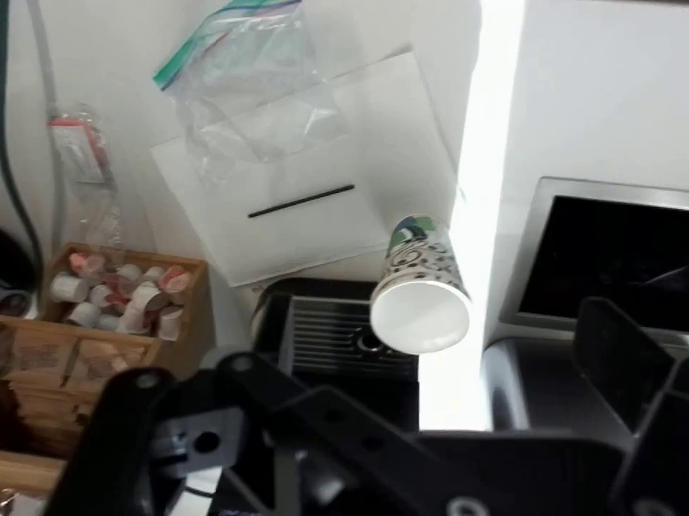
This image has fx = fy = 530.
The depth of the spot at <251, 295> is 63.1 cm.
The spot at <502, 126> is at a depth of 47.3 cm.
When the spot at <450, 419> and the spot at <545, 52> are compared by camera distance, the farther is the spot at <450, 419>.
